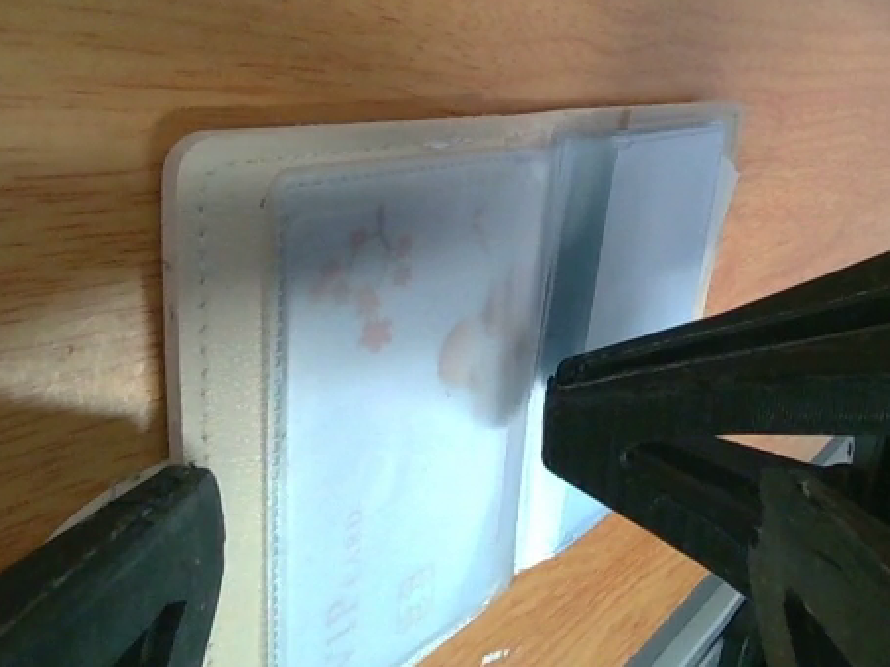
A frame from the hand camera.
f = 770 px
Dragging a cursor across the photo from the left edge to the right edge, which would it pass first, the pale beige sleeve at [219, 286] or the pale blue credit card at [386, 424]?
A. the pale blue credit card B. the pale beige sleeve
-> B
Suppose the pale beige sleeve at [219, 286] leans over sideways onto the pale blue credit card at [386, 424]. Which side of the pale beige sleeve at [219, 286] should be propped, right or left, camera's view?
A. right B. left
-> A
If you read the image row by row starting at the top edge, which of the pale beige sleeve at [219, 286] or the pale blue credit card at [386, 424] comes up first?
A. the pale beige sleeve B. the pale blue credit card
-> A
